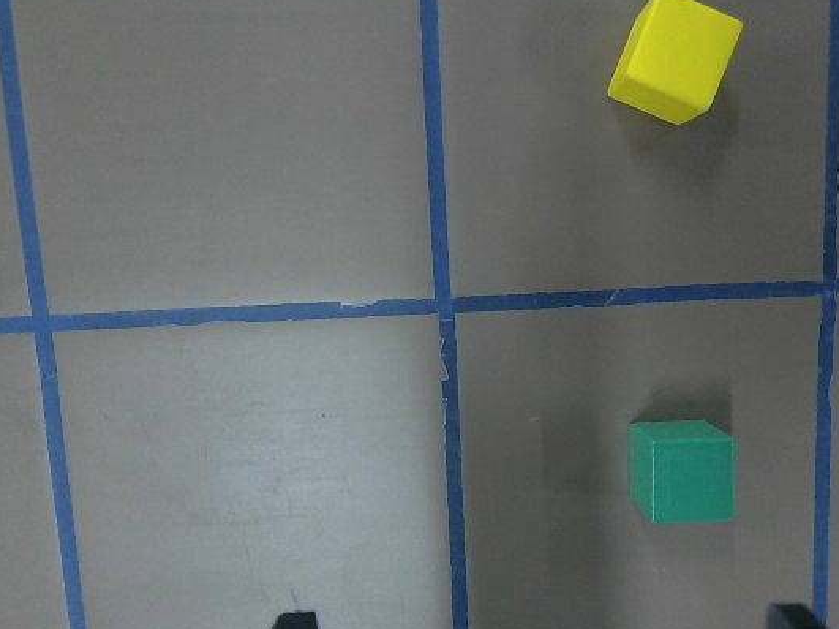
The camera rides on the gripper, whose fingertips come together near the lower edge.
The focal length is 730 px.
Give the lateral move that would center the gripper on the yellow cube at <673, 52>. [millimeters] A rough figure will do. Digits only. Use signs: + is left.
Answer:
-88
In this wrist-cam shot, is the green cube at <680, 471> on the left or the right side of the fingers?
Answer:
right
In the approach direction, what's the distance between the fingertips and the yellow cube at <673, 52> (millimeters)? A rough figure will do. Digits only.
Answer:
249
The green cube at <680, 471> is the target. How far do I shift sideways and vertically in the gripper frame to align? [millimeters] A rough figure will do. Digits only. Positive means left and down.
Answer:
(-99, 34)
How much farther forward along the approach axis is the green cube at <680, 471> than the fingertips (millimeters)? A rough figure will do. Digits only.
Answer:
254
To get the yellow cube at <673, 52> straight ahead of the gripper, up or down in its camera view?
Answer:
up
